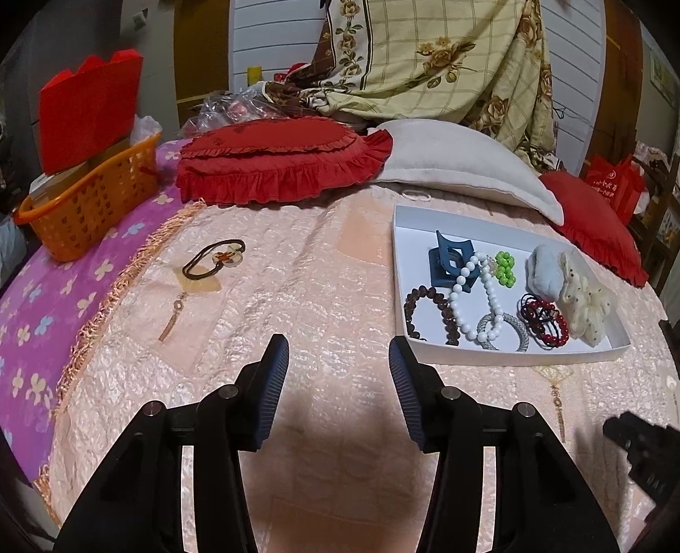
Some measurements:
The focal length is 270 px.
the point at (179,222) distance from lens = 0.33 meters
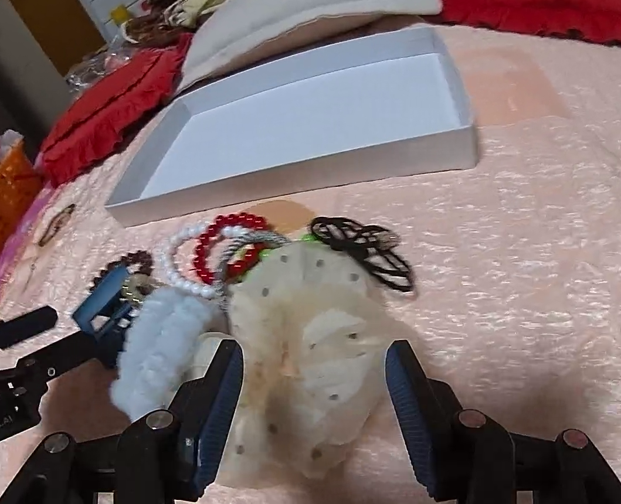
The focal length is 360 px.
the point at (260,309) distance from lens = 0.17 meters
